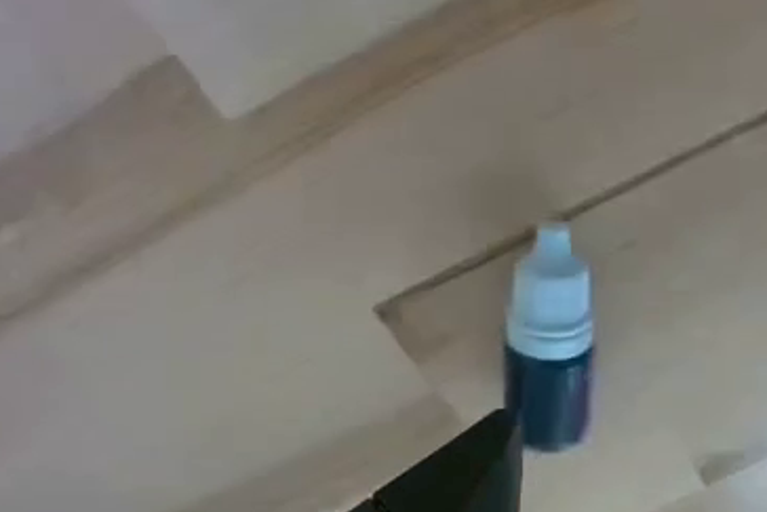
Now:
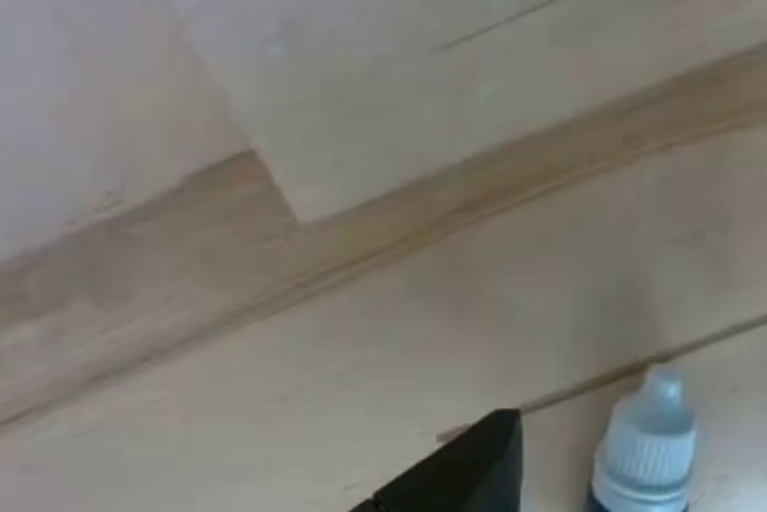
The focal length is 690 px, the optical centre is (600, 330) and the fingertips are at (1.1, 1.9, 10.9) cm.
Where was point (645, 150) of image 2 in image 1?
[511, 29]
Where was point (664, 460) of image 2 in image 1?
[564, 301]
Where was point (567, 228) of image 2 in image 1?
[452, 108]
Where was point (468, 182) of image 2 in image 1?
[362, 71]
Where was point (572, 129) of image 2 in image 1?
[442, 16]
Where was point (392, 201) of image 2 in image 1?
[301, 92]
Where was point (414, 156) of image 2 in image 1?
[311, 52]
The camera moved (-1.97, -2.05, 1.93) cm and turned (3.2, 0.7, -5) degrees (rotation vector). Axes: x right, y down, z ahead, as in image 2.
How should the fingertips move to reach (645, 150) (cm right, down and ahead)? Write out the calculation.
Match in image 1: (511, 29)
Lens distortion: small
Without the rotation = (511, 29) rotated by (-3.2, -0.7, 5) degrees = (529, 67)
Parallax in x = 529 − 645 = -116 px
Pixels from centre = 529 − 600 = -71 px
Depth = (focal length × move right − pixels from centre × move ahead) / parallax = (690 × (-1.97) − (-71) × 1.93) / (-116) = (-1359.3 − (-137.03)) / (-116) = -1222.27 / (-116) = 10.5 cm
Right of the camera = (x − centre x) × depth / focal length = (645 − 600) × 10.5 / 690 = 0.7 cm
Down from the camera = (y − centre y) × depth / focal length = (150 − 330) × 10.5 / 690 = -2.7 cm
From the fingertips = (right, down, depth) − fingertips = (0.7, -2.7, 10.5) − (1.1, 1.9, 10.9) = (-0.4, -4.6, -0.4) cm
Would the fingertips close on that exact spot? no
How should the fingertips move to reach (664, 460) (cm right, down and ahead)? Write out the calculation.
Match in image 1: (564, 301)
Lens distortion: small
Without the rotation = (564, 301) rotated by (-3.2, -0.7, 5) degrees = (557, 336)
Parallax in y = 336 − 460 = -124 px
Pixels from centre = 336 − 330 = 6 px
Depth = (focal length × move down − pixels from centre × move ahead) / parallax = (690 × (-2.05) − 6 × 1.93) / (-124) = (-1414.5 − 11.58) / (-124) = -1426.08 / (-124) = 11.5 cm
Right of the camera = (x − centre x) × depth / focal length = (664 − 600) × 11.5 / 690 = 1.1 cm
Down from the camera = (y − centre y) × depth / focal length = (460 − 330) × 11.5 / 690 = 2.2 cm
From the fingertips = (right, down, depth) − fingertips = (1.1, 2.2, 11.5) − (1.1, 1.9, 10.9) = (0.0, 0.3, 0.6) cm
Would the fingertips close on that exact spot? yes
